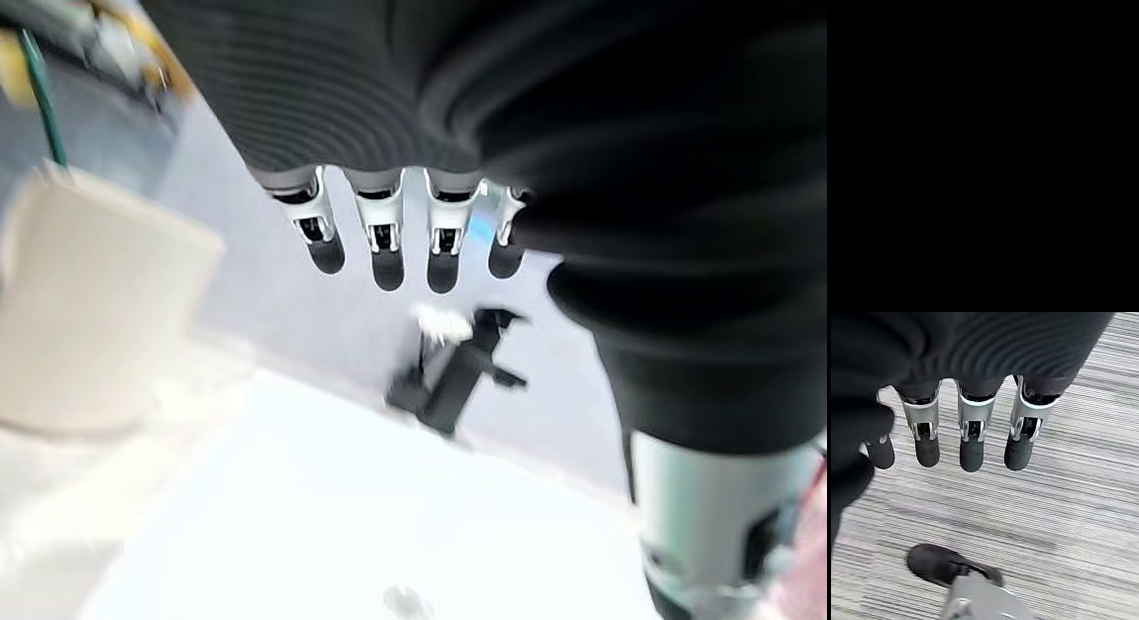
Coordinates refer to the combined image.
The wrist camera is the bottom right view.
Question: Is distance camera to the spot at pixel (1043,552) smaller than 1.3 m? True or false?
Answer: true

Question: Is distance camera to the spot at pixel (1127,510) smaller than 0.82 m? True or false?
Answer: true

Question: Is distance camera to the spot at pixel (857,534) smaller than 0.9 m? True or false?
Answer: true

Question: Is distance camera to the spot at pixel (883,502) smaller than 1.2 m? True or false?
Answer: true

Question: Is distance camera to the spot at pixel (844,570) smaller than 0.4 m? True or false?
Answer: false

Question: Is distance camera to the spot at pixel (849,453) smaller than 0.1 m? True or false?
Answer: true

